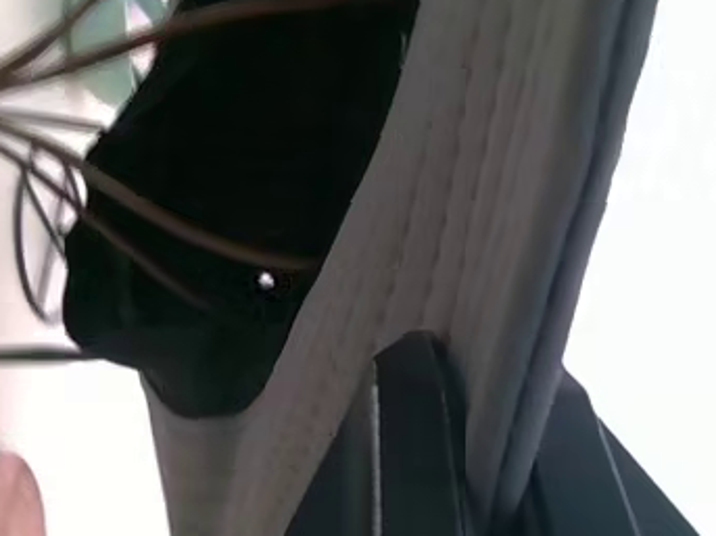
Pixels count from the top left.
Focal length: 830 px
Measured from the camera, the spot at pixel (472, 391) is 0.071 meters away.
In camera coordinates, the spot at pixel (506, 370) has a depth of 0.067 meters.
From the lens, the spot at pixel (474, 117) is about 0.089 meters away.
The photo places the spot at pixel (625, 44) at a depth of 0.065 meters.
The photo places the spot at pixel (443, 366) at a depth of 0.080 meters.
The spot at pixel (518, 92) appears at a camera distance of 0.077 meters.
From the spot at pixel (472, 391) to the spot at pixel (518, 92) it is 0.028 meters.
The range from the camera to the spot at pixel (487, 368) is 0.069 meters.
